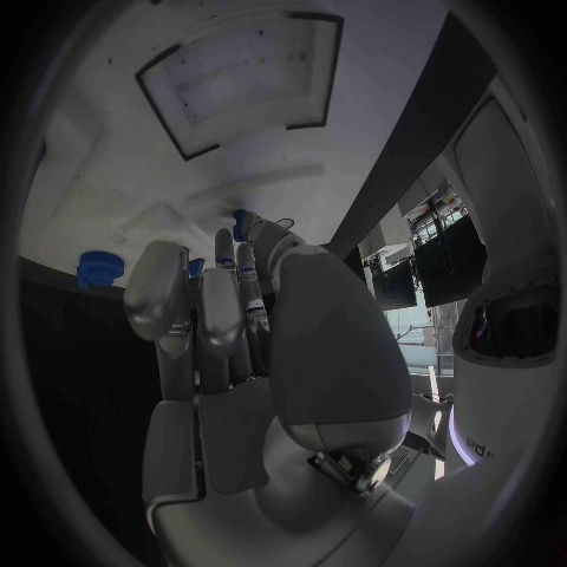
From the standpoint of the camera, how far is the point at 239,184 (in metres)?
0.105

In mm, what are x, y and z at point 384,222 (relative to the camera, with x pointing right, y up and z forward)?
(1038, 484, 1333)

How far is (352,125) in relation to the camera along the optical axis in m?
0.076

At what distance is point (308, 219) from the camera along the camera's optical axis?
0.576 ft

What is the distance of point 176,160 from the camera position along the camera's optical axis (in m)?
0.071

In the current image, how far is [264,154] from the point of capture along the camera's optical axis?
0.291ft

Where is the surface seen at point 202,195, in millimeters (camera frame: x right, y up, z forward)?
(-58, 53, 104)

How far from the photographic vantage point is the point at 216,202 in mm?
111

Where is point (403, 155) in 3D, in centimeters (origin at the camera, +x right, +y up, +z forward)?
(11.4, 9.5, 10.2)

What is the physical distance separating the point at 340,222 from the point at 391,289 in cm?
172.8

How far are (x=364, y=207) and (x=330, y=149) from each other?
122 mm

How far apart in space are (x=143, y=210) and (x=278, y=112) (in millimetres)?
114

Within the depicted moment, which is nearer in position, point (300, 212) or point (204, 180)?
point (204, 180)

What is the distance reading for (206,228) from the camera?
0.139m

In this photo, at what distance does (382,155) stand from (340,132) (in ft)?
0.178

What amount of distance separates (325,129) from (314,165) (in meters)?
0.029

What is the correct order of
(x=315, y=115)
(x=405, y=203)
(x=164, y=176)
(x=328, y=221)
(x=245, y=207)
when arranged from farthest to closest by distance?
(x=405, y=203)
(x=328, y=221)
(x=245, y=207)
(x=164, y=176)
(x=315, y=115)

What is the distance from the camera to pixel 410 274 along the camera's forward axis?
1236mm

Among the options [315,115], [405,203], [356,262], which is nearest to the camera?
[315,115]

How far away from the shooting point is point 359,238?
0.969 feet

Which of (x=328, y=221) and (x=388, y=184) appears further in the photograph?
(x=328, y=221)

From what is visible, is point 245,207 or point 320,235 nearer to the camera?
point 245,207

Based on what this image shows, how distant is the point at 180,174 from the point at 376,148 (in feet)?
0.473
